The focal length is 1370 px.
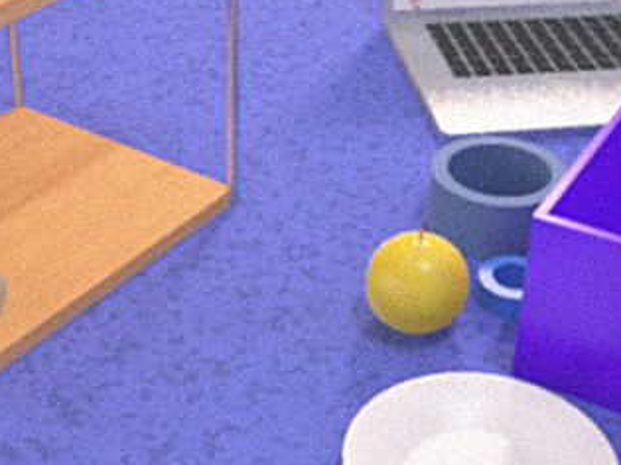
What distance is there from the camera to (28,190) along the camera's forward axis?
101.4 cm

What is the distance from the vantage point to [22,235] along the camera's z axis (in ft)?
3.162

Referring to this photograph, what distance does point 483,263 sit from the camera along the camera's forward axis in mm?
976

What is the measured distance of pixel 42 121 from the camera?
1102mm

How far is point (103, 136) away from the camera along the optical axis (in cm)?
111.1
